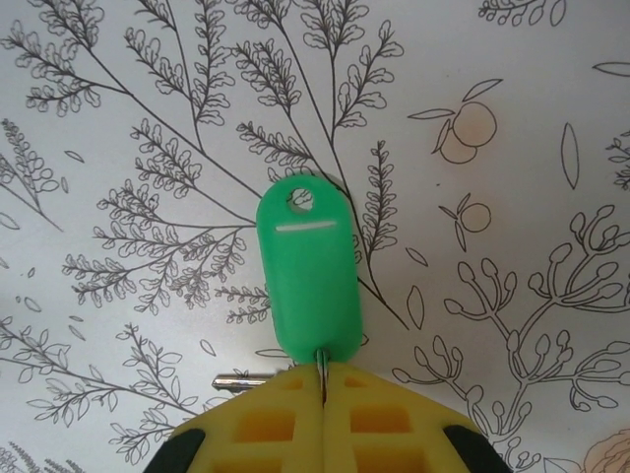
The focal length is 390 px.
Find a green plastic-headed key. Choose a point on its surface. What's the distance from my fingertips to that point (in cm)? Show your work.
Where the fingertips would meet: pixel (322, 382), depth ≈ 9.3 cm
Green plastic-headed key: pixel (307, 248), depth ≈ 8.9 cm
Forward = object depth − fingertip depth = 8.9 − 9.3 = -0.4 cm
Right of the fingertips ≈ -0.4 cm
Down from the fingertips ≈ -3.3 cm
Distance = √(forward² + right² + down²) = √((-0.4)² + (-0.4)² + (-3.3)²) = 3.3 cm
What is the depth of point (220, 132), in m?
0.087
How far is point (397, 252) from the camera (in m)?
0.091
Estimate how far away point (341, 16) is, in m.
0.079
